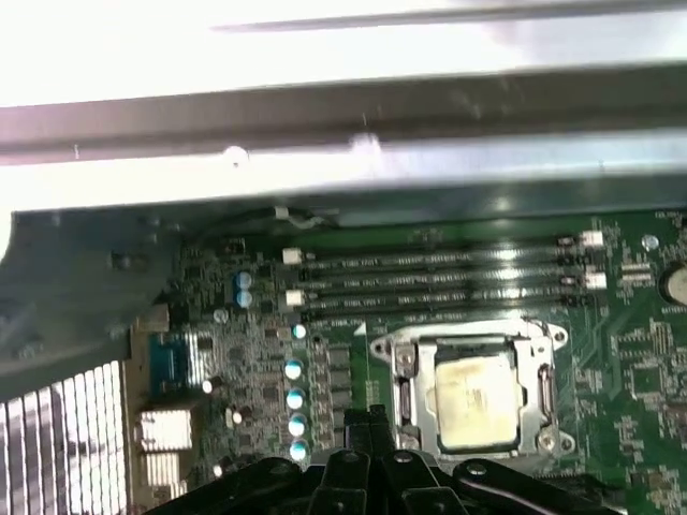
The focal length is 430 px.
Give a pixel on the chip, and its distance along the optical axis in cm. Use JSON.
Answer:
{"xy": [472, 400], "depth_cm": 21.2}

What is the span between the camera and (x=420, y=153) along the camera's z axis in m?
0.07

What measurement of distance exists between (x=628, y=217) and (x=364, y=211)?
14.1 cm

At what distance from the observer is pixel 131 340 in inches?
7.56

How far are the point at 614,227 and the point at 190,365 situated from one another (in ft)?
0.77

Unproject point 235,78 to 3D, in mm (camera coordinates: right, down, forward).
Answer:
(-18, -32, 74)

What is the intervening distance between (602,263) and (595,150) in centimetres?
15.7

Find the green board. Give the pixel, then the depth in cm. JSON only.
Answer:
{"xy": [633, 366], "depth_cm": 22.1}

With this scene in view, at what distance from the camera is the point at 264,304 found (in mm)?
221

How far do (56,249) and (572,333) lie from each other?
0.747 ft

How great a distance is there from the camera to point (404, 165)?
7.4 cm

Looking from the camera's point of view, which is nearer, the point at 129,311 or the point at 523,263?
the point at 129,311

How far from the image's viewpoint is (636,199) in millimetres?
196

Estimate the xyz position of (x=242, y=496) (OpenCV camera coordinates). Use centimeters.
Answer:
(-2.2, 5.2, 9.4)

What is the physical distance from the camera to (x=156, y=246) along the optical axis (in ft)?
0.54

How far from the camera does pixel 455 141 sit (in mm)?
74

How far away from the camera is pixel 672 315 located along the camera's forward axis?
0.726 ft

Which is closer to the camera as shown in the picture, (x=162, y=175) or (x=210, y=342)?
(x=162, y=175)

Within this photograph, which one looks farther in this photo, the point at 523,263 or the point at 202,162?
the point at 523,263
